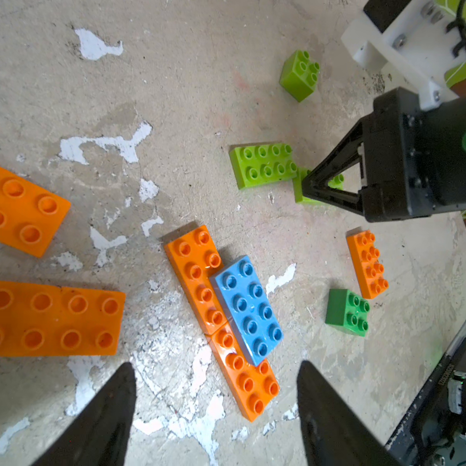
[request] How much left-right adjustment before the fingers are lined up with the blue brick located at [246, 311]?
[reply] 19 mm to the right
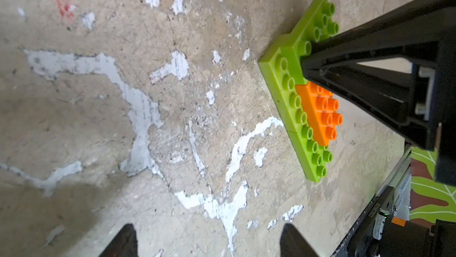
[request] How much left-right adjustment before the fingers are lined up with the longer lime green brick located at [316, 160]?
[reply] 89 mm to the right
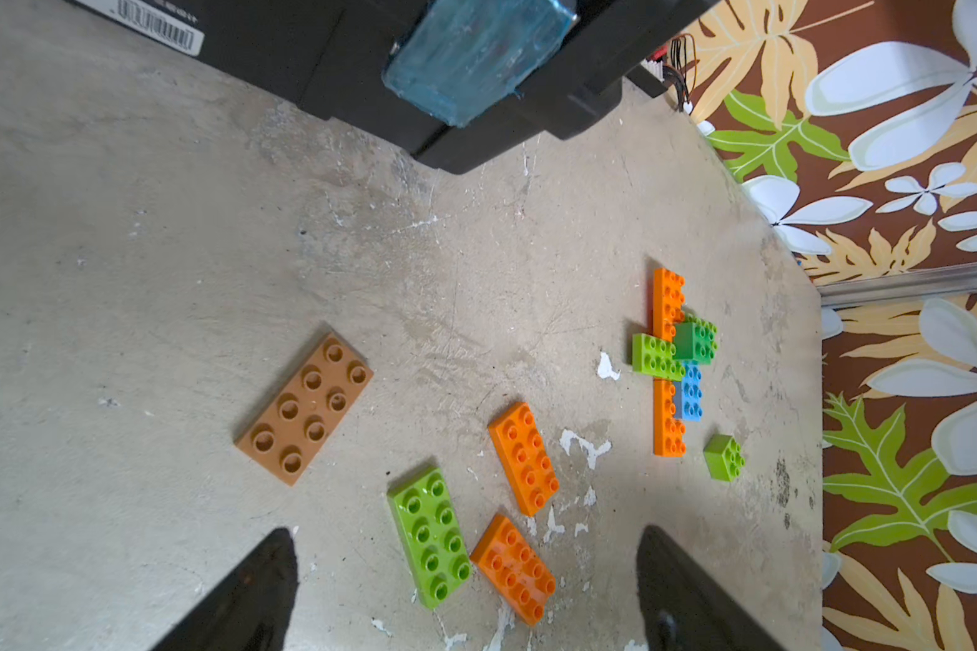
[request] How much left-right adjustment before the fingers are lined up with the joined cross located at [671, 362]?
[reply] 180 mm to the right
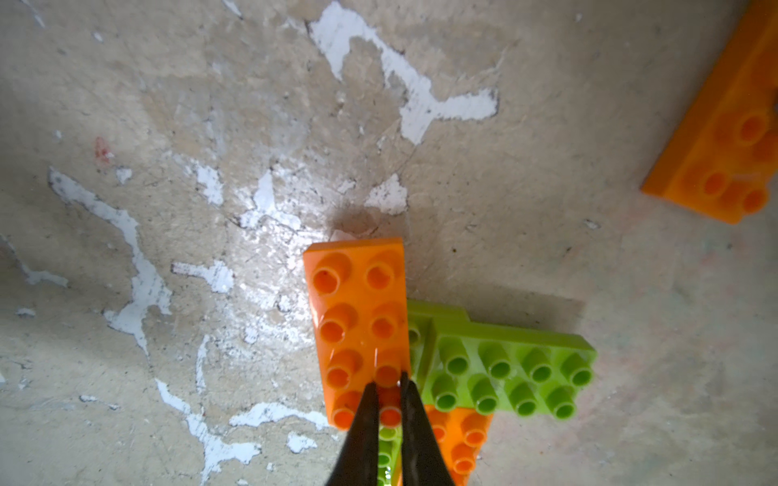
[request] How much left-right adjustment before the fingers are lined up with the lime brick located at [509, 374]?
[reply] 41 mm to the right
